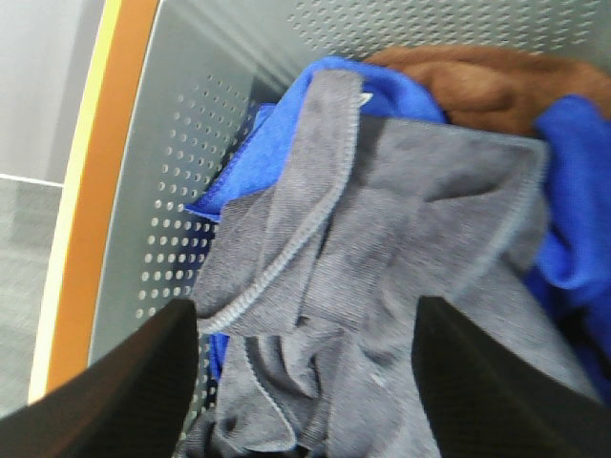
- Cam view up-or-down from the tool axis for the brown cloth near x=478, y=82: up
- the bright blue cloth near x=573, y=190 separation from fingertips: 18cm
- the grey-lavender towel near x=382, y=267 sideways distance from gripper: right: 4cm
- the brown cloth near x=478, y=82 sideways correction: right: 11cm
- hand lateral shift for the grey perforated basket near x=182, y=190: left: 7cm
